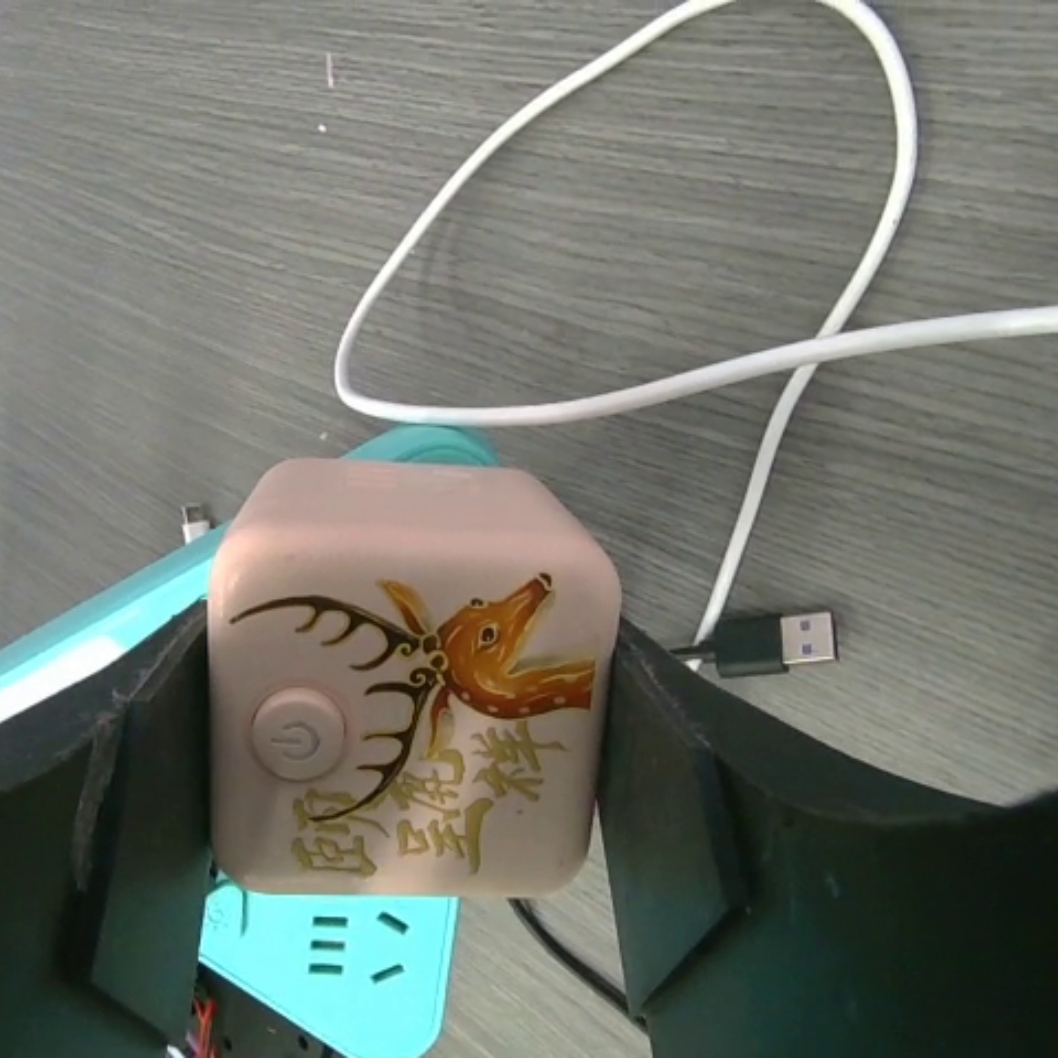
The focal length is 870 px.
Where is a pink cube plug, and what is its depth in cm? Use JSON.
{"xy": [417, 640], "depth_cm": 11.2}
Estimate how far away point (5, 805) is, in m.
0.066
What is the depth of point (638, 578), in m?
0.239
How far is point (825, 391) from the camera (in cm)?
20.2
